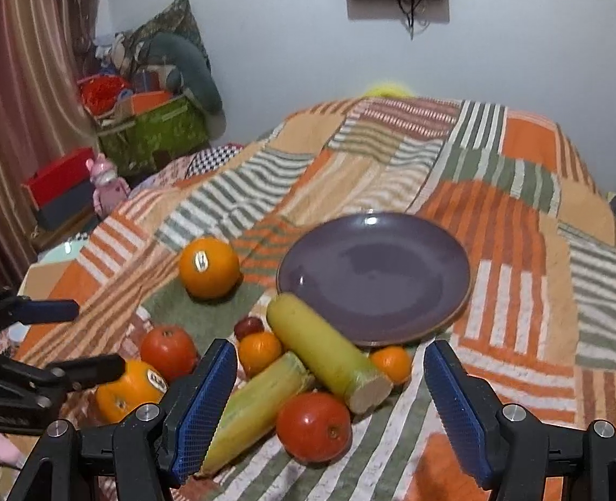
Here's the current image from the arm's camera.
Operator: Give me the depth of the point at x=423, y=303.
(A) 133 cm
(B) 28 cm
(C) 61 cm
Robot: B
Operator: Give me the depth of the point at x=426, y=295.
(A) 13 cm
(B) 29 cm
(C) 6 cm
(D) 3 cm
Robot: B
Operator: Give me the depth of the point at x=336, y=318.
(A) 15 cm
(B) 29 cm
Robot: B
